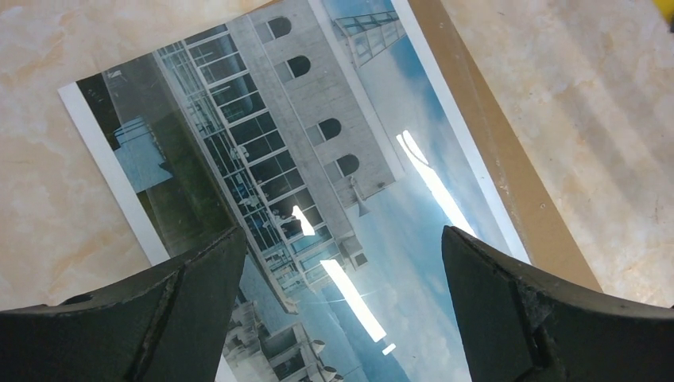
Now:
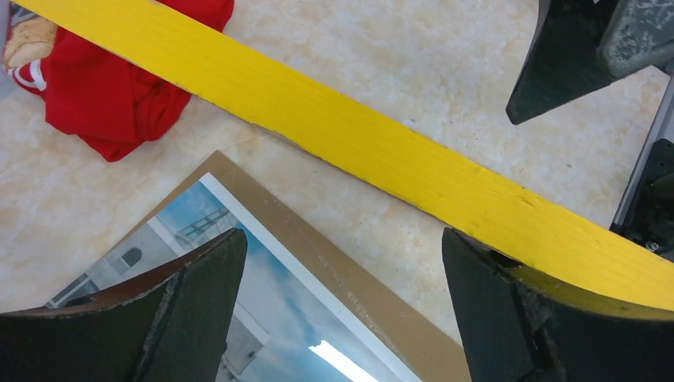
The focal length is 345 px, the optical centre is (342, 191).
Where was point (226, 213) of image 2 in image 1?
[395, 20]
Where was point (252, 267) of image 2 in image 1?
[407, 91]
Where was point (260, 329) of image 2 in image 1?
[397, 163]
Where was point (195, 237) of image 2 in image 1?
[354, 34]
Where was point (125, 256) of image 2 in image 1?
[272, 23]
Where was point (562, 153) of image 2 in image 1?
out of view
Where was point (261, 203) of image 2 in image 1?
[435, 24]
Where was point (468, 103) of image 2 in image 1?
out of view
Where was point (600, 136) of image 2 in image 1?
out of view
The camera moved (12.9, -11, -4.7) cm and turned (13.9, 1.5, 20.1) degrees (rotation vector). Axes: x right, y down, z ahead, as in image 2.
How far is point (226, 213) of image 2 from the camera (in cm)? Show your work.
Same point in image 1: (395, 20)
Lens distortion: small
Without the rotation = (395, 20) rotated by (-13.9, -1.5, -20.1) degrees = (339, 108)
Parallax in x = 339 - 226 = 113 px
Pixels from centre = 339 - 342 = -3 px
Depth = (focal length * move right - pixels from centre * move ahead) / parallax = (345 * 12.9 - (-3) * (-4.7)) / 113 = (4450.5 - 14.1) / 113 = 4436.4 / 113 = 39.3 cm
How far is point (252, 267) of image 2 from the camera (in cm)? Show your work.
Same point in image 1: (407, 91)
Lens distortion: small
Without the rotation = (407, 91) rotated by (-13.9, -1.5, -20.1) degrees = (373, 162)
Parallax in x = 373 - 252 = 121 px
Pixels from centre = 373 - 342 = 31 px
Depth = (focal length * move right - pixels from centre * move ahead) / parallax = (345 * 12.9 - 31 * (-4.7)) / 121 = (4450.5 - (-145.7)) / 121 = 4596.2 / 121 = 38.0 cm
